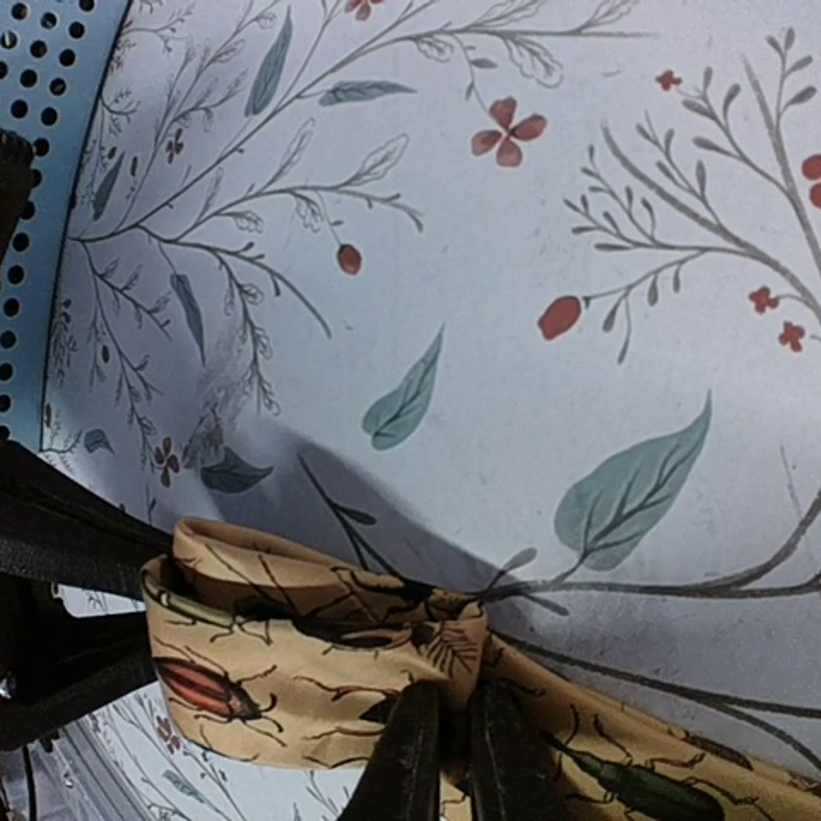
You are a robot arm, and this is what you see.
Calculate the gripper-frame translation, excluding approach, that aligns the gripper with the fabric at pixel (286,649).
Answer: 28 millimetres left, then 13 millimetres up.
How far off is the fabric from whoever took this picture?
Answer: Around 89 millimetres.
